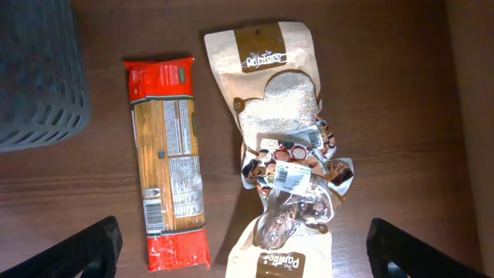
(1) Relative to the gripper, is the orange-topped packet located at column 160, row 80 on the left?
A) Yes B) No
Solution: A)
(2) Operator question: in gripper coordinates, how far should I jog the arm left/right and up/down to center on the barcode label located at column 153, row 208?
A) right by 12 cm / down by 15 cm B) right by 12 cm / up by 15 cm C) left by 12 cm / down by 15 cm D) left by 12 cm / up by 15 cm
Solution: C)
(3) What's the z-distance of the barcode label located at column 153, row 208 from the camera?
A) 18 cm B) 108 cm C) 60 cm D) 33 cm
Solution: D)
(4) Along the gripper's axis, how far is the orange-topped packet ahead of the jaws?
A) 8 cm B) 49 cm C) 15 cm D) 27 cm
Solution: D)
